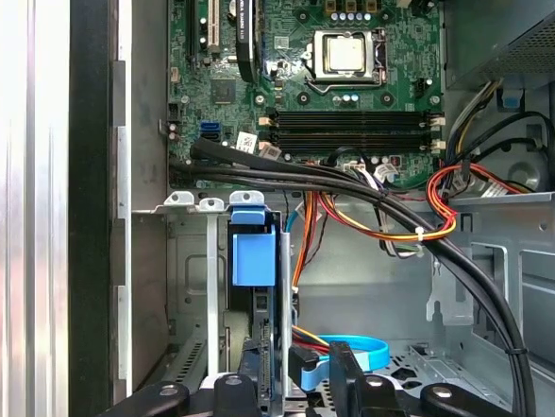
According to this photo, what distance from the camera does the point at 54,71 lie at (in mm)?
345

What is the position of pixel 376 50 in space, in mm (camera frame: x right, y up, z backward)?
(89, 142, -334)

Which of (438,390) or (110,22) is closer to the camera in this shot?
(438,390)

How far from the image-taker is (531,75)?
0.312m

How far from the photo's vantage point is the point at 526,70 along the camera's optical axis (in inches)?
11.91

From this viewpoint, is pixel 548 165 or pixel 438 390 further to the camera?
pixel 548 165

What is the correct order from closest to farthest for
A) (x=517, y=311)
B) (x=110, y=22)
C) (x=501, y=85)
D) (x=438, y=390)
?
(x=438, y=390), (x=110, y=22), (x=517, y=311), (x=501, y=85)

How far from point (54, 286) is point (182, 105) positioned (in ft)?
0.669

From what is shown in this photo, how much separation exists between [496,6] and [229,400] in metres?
0.312

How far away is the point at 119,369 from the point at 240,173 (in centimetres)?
14.1

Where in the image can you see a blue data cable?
(357, 345)

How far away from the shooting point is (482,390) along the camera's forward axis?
266mm

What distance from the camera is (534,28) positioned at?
23.5 cm

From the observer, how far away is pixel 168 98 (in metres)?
0.330

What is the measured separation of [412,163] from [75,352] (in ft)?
0.956

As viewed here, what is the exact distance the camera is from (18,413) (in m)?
0.337

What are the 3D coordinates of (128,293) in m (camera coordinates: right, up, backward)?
(-0.072, -0.041, -0.178)

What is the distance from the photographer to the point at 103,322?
0.169 metres
